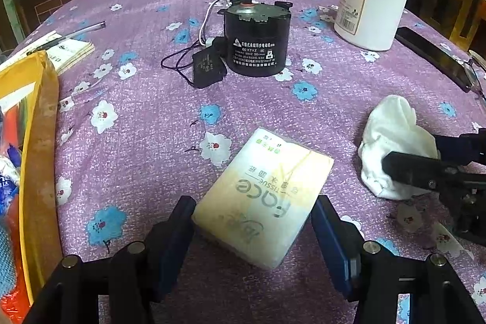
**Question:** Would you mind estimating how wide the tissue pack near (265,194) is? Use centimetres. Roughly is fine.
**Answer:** 5 cm

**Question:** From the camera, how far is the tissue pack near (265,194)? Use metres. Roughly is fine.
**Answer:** 0.11 m

